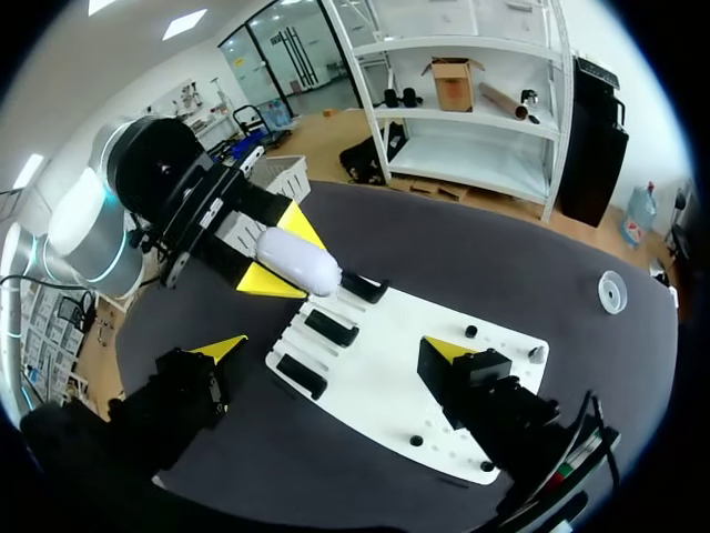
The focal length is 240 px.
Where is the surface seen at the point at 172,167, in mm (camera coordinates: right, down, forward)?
(-119, -65, 125)

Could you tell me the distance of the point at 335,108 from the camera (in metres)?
3.243

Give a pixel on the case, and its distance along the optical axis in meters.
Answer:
(297, 260), 0.121 meters

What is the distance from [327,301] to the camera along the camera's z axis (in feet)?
0.954

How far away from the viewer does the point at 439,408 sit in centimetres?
17.5

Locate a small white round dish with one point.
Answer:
(611, 291)

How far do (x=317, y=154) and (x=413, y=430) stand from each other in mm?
2549

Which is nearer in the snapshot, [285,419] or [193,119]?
[285,419]

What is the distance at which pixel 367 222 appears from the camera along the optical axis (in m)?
0.364

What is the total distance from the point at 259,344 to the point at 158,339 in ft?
0.911

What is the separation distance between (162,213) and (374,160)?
163.6 centimetres

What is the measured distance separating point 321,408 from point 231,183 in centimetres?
23.2

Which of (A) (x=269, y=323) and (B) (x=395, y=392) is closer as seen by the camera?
(B) (x=395, y=392)

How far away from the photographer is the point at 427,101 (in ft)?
3.573

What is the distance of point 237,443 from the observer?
0.202 metres

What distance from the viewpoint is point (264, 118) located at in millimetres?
2660

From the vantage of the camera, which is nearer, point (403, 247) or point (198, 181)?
point (198, 181)

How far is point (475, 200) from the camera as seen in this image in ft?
4.233

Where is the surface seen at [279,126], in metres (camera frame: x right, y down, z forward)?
(-0.855, -1.834, 2.790)
